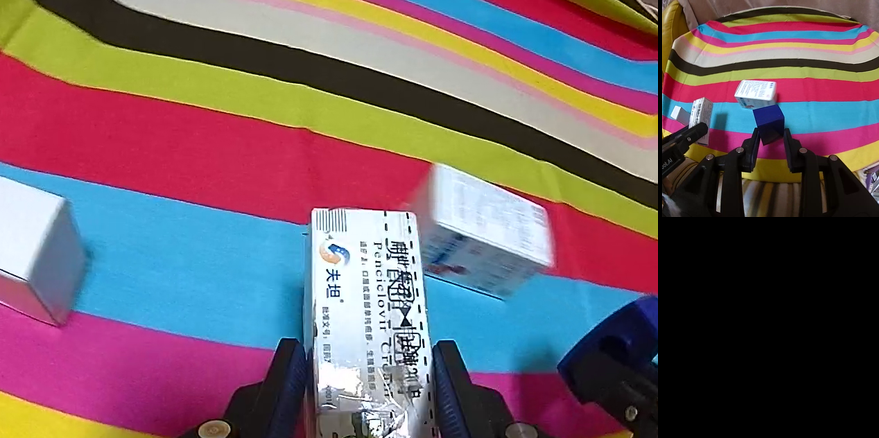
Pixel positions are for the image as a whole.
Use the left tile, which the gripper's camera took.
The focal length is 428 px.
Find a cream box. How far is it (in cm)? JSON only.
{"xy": [370, 314], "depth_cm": 11.4}
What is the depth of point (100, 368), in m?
0.14
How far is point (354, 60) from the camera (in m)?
0.30
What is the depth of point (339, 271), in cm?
11.8
